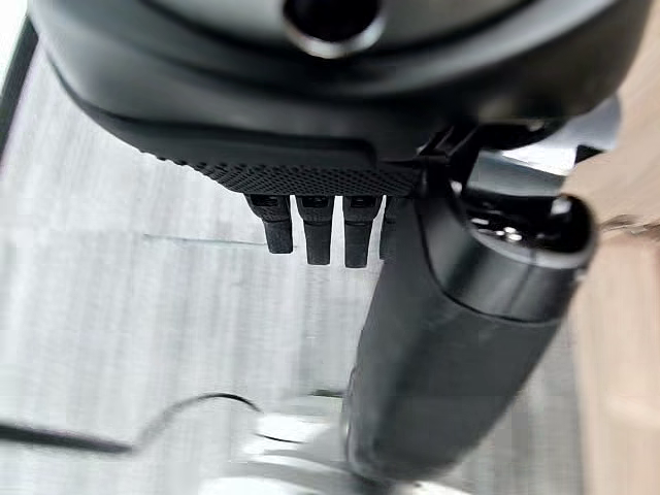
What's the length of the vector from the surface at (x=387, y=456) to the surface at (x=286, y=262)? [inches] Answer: 19.7
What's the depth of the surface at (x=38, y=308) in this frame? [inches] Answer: 22.1
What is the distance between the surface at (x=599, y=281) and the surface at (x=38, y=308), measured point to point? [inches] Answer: 38.1
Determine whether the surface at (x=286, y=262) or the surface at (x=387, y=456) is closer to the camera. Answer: surface at (x=387, y=456)
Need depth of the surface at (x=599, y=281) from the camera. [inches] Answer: 19.6
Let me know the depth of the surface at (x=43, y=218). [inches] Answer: 23.4
